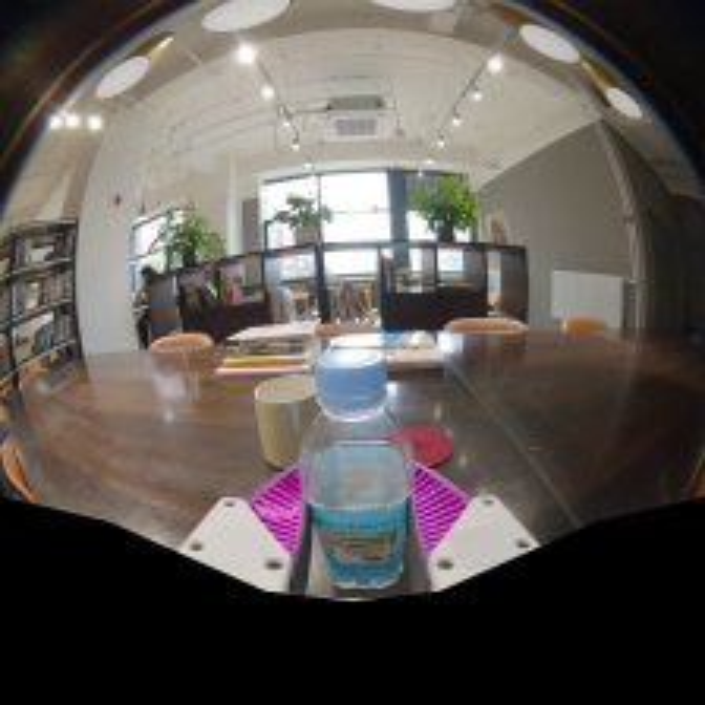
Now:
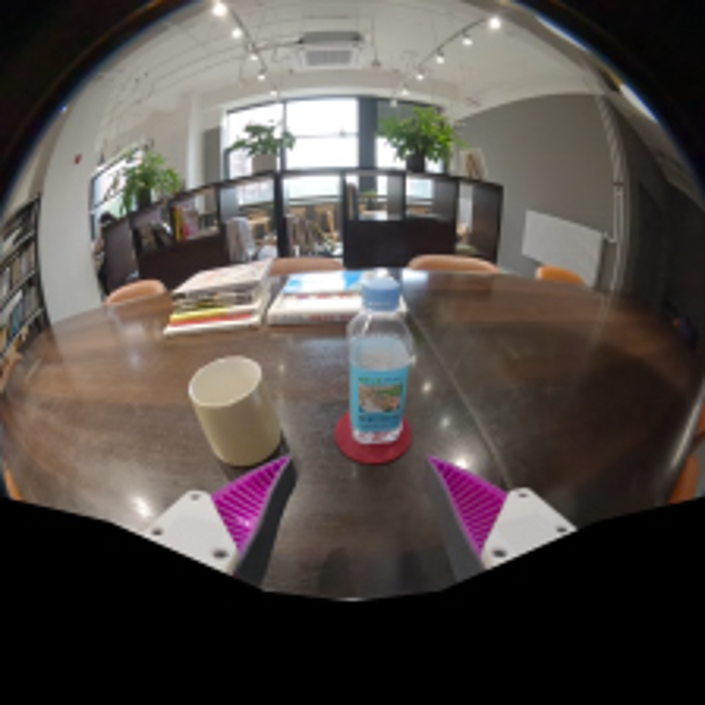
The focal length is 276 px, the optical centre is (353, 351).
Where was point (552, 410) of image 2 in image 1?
[580, 423]
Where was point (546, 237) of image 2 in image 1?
[572, 295]
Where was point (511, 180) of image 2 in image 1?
[534, 241]
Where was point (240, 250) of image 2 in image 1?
[284, 318]
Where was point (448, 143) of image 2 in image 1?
[473, 210]
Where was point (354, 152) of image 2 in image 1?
[387, 227]
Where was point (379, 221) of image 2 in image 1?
[415, 294]
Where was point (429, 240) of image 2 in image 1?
[462, 309]
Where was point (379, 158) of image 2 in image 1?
[411, 232]
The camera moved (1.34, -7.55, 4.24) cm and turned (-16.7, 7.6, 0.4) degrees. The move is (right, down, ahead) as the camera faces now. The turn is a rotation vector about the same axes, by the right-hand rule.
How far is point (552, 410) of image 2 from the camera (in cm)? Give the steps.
Same point in image 1: (580, 423)
Lens distortion: too large to triangulate
Depth ~ 31.7 cm
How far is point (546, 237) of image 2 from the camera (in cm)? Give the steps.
Same point in image 1: (572, 295)
Lens distortion: too large to triangulate
Depth ~ 278.4 cm
